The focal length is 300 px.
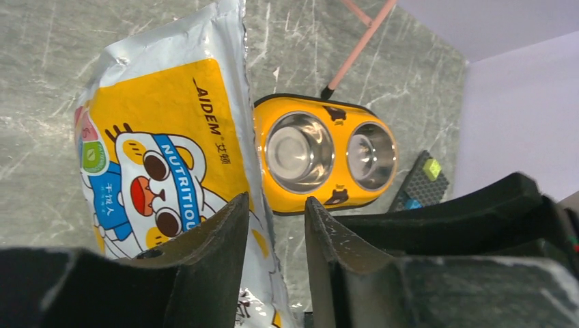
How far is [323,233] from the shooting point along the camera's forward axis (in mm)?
94

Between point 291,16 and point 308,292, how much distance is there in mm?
515

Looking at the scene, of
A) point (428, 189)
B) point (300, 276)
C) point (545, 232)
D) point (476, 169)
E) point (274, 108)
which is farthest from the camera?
point (476, 169)

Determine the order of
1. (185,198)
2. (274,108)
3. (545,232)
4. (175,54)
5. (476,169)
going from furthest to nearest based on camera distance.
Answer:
(476,169) > (274,108) > (185,198) > (175,54) > (545,232)

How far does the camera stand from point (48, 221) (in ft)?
1.157

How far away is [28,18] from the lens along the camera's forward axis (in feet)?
1.138

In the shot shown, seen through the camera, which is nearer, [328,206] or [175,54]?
[175,54]

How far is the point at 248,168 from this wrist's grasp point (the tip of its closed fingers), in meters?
0.056

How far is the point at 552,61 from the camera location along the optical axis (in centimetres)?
72.0

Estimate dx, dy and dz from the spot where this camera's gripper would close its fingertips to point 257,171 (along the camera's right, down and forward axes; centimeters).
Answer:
(-1.5, -1.4, 4.8)

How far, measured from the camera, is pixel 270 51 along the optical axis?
51.9 cm

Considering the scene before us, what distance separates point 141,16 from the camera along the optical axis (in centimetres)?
41.1

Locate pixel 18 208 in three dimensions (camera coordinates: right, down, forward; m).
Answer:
(-0.314, 0.050, 0.339)

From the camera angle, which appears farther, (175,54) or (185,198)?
(185,198)

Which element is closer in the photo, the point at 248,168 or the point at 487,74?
the point at 248,168

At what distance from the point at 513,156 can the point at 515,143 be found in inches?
1.42

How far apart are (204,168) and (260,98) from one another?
0.319m

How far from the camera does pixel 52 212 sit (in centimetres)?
35.5

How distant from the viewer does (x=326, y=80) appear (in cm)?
58.5

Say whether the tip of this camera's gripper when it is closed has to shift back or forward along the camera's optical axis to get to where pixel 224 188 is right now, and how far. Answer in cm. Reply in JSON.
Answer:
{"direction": "forward", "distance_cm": 6.1}

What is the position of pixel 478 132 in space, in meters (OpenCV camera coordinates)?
(0.540, -0.096, 0.828)

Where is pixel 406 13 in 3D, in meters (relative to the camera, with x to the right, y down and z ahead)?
(0.292, -0.378, 0.723)

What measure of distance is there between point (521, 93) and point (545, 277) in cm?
95.1

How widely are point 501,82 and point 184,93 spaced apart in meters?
0.918

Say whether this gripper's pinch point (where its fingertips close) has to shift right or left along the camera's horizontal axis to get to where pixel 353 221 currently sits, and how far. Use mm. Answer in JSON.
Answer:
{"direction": "right", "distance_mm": 48}

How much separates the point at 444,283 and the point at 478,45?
0.989 meters

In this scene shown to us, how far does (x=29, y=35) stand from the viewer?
1.139 feet
